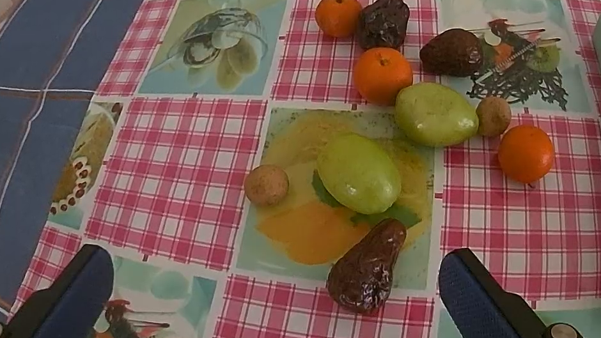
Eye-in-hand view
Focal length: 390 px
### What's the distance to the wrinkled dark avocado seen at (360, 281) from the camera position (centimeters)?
18.2 centimeters

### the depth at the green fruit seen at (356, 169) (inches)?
8.3 inches

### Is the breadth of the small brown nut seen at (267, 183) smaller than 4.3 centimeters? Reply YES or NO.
YES

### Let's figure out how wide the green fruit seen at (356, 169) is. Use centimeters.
5.0 centimeters

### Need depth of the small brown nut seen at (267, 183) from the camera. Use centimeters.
23.4 centimeters

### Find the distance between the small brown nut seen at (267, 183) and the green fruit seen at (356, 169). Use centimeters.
5.5 centimeters

